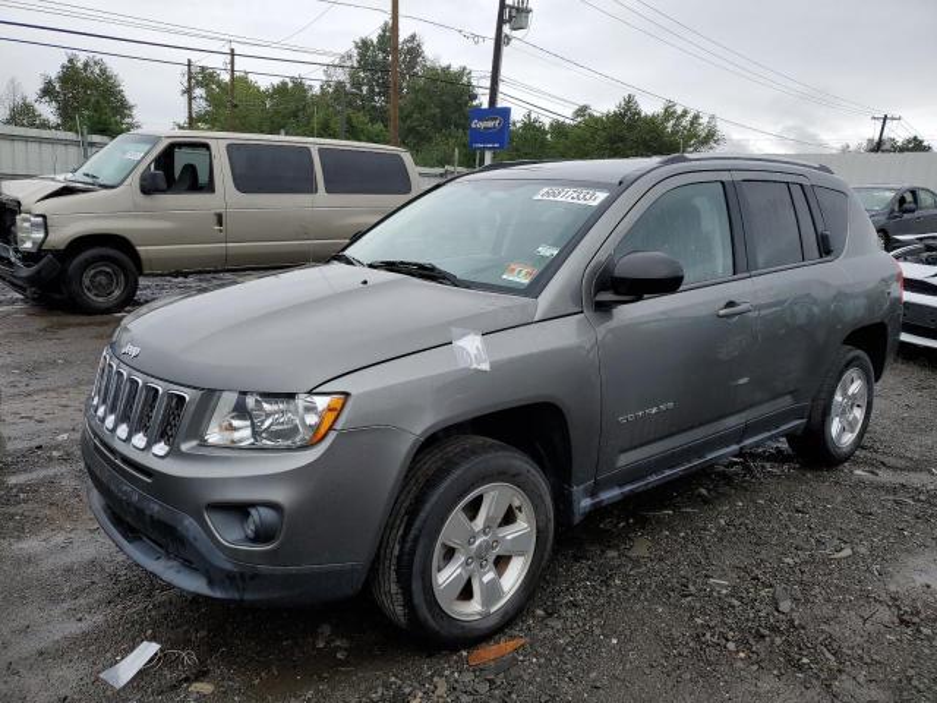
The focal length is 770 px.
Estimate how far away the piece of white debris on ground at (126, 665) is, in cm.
263.3
